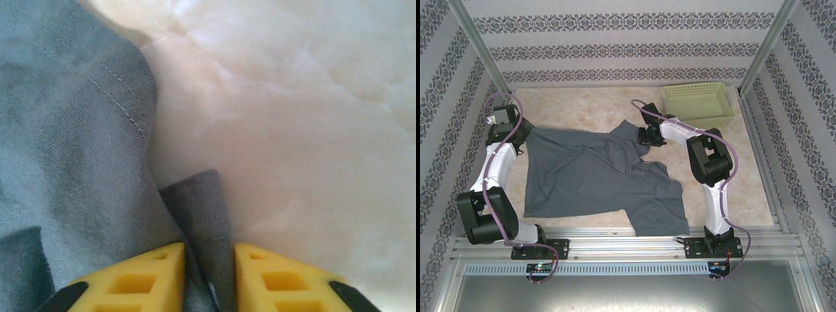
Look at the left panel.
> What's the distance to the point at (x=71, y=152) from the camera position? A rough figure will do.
Roughly 9 centimeters.
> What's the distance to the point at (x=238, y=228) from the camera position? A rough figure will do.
Roughly 9 centimeters.
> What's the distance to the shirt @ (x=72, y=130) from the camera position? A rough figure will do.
Roughly 9 centimeters.
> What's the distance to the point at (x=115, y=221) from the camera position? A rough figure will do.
Roughly 9 centimeters.
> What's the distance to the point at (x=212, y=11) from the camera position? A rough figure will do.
Roughly 9 centimeters.
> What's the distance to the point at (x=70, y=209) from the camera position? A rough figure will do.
Roughly 9 centimeters.
